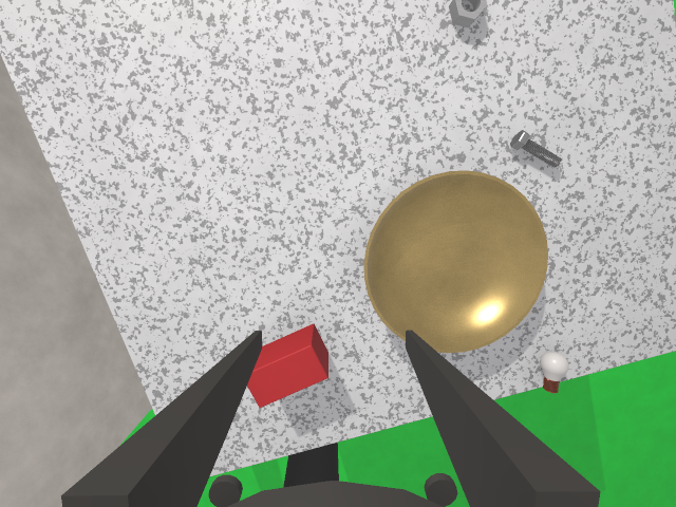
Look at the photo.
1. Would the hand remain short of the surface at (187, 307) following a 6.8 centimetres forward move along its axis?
yes
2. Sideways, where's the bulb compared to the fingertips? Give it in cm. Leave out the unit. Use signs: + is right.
+22.4
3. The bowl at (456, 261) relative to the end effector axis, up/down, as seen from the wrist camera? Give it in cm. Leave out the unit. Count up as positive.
+1.2
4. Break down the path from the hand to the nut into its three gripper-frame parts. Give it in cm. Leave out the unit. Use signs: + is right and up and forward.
(+11.3, +22.9, +14.2)
